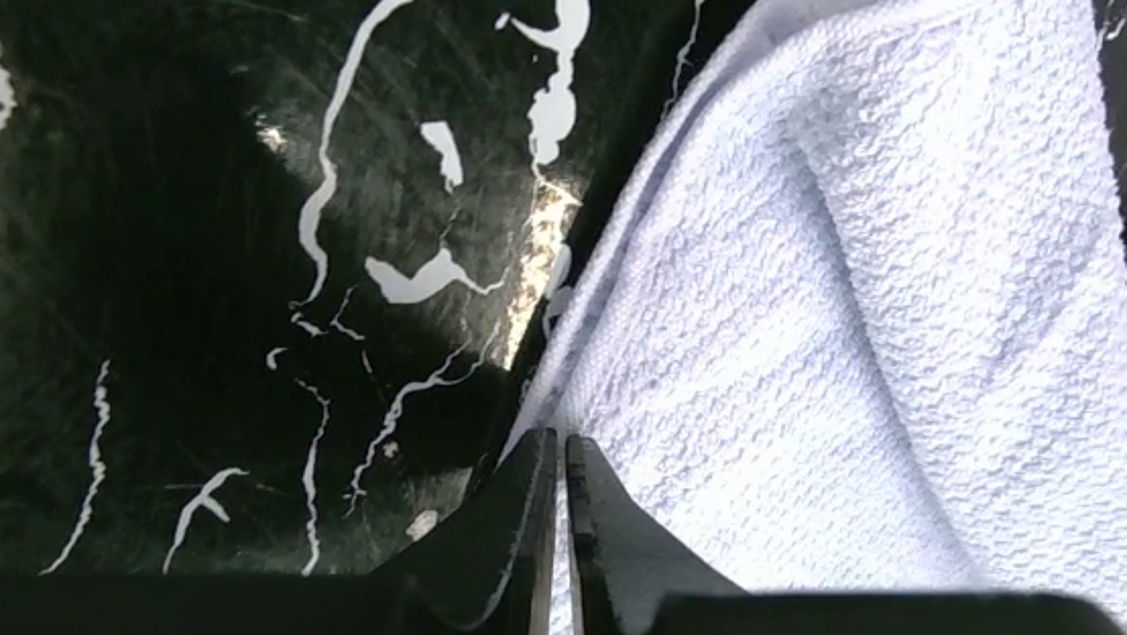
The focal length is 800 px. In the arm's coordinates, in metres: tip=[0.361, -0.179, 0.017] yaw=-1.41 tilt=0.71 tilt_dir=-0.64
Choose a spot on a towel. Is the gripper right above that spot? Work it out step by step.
Towel: at (843, 351)
Spot straight below the gripper: (539, 440)
Offset right in the picture ~ 0.070 m
Offset up in the picture ~ 0.009 m
Picture right, in the arm's axes = (cos(yaw), sin(yaw)) = (cos(-1.41), sin(-1.41)) = (0.160, -0.987)
Picture up, in the arm's axes = (-sin(yaw), cos(yaw)) = (0.987, 0.160)
Move = offset right * picture right + offset up * picture up = 0.070 * (0.160, -0.987) + 0.009 * (0.987, 0.160) = (0.020, -0.068) m
New position = tip + move = (0.361, -0.179) + (0.020, -0.068) = (0.381, -0.247) m
Length of the move = sqrt(0.020**2 + (-0.068)**2) = 0.071 m
Lined up (within 0.02 m)? 0.071 >= 0.02, so no
